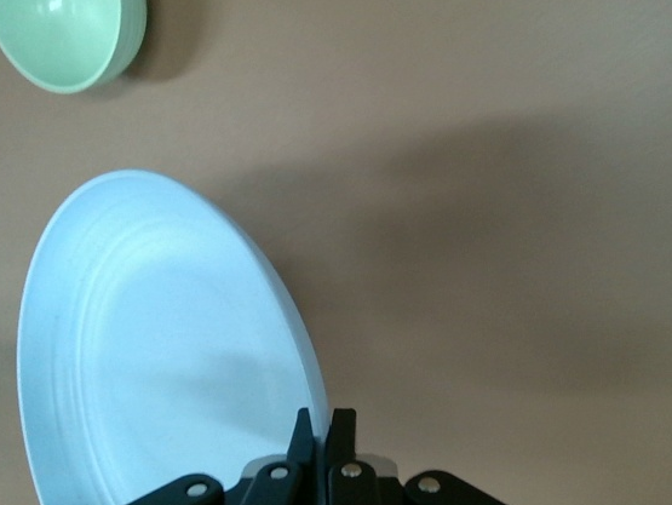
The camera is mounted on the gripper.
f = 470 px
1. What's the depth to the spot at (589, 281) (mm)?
About 315 millimetres.
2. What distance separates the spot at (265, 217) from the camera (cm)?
About 39.7 centimetres.
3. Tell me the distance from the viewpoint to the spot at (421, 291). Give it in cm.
About 36.4 centimetres.
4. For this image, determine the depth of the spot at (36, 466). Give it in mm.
About 234 millimetres.
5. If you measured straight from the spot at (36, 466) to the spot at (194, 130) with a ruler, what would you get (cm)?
About 26.6 centimetres.
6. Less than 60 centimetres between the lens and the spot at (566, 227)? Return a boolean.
True
